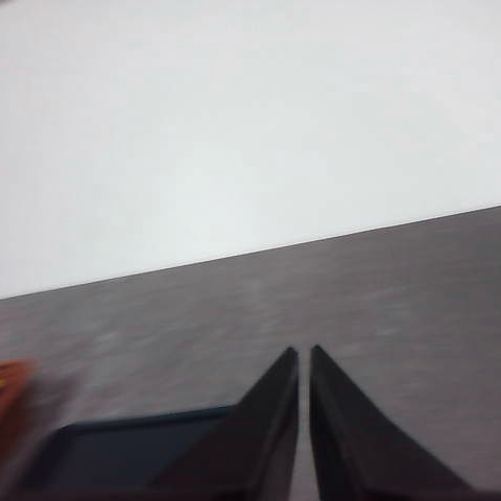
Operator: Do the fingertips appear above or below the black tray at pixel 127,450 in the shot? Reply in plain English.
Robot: In the shot, the fingertips are above the black tray at pixel 127,450.
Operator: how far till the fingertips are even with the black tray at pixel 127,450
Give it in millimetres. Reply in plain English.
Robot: Approx. 255 millimeters.
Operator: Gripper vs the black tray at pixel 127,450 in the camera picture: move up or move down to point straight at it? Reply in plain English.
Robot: Down, in the camera frame.
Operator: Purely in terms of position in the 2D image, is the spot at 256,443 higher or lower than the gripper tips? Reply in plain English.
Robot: The spot at 256,443 is lower in the 2D image.
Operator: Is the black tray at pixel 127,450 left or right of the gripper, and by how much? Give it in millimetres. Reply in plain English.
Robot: 170 millimeters to the left, more or less.
